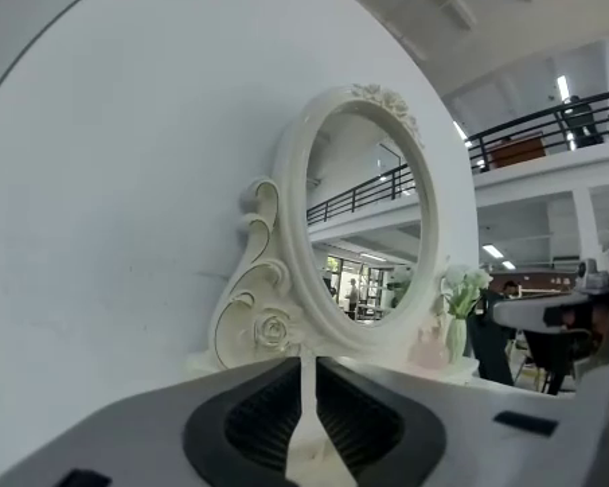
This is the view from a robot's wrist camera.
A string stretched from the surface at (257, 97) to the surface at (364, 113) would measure 0.305m.
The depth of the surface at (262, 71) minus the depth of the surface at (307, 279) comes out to 0.070m.
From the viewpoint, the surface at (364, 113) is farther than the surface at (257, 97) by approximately 0.128m.
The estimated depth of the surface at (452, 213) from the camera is 0.756m.
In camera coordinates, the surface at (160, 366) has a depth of 0.253m.
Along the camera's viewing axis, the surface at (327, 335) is 0.343m out.
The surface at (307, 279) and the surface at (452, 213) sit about 0.790m from each other.
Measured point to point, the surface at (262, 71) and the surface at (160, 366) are 0.633m apart.
